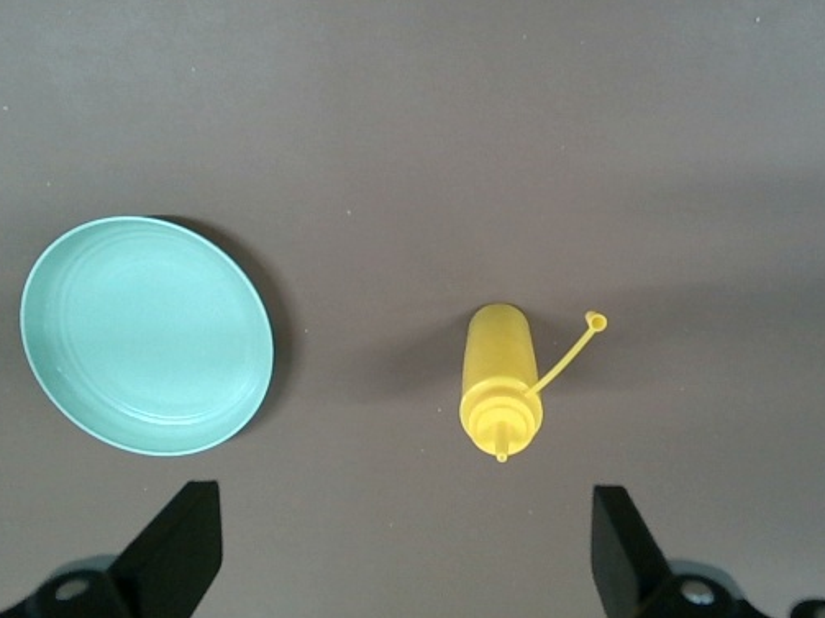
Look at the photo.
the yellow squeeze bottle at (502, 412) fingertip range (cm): 19.4
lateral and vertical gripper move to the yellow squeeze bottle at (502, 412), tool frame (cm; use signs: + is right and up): 4.0, -4.2
